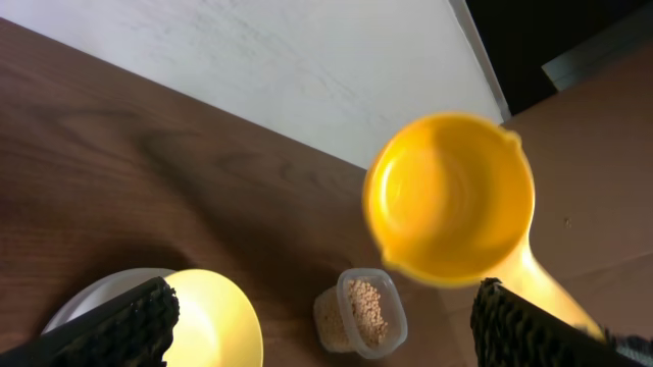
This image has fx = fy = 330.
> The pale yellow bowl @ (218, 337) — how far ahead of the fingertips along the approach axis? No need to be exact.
Around 13 cm to go.
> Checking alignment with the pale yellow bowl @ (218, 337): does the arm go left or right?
Easy: left.
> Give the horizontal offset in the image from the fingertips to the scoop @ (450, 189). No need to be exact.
5 cm right.
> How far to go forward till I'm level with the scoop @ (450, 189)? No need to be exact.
5 cm ahead.
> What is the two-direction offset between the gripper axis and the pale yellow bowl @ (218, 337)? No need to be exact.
It's 10 cm left and 18 cm down.
